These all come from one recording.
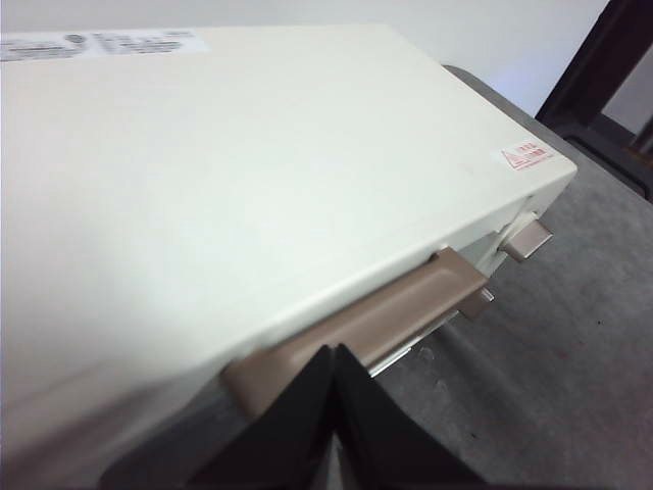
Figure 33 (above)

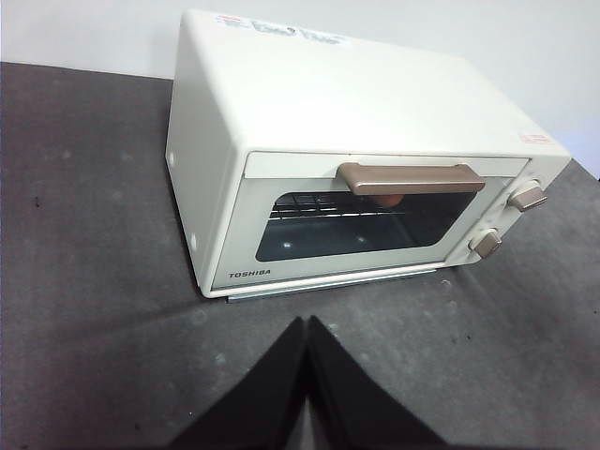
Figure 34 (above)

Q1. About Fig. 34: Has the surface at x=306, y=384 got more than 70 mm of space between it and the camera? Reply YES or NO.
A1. YES

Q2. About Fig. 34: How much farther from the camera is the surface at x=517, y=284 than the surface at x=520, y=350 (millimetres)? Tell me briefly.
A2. About 88 mm.

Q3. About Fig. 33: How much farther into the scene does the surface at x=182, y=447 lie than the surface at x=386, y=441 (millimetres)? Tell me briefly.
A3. By about 164 mm.

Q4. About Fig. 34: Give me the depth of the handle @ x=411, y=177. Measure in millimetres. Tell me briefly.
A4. Depth: 337 mm.

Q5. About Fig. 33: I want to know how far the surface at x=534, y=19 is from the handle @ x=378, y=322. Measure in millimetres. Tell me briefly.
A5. Looks like 1074 mm.

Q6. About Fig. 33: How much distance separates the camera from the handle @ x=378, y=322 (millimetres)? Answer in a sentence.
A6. Its depth is about 193 mm.

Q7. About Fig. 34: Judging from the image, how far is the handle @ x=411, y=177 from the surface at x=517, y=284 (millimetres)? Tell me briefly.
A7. Close to 365 mm.

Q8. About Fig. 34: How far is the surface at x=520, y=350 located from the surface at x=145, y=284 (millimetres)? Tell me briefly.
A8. 437 mm

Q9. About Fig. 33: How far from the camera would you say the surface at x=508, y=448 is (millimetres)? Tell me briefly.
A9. Somewhere near 393 mm.

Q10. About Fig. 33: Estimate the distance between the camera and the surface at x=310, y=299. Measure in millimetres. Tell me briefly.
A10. Somewhere near 177 mm.

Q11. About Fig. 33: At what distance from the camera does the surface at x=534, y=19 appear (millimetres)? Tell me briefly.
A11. 1026 mm, roughly.

